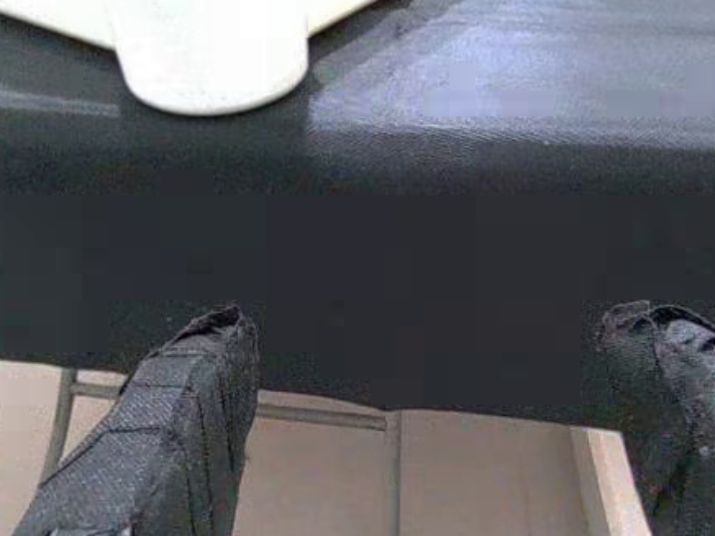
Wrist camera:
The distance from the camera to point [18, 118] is 22.0 centimeters.
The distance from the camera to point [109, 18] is 21.2 centimeters.
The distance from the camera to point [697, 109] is 21.7 centimeters.
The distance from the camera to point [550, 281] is 22.5 centimeters.
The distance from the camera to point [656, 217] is 21.0 centimeters.
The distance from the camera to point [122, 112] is 21.8 centimeters.
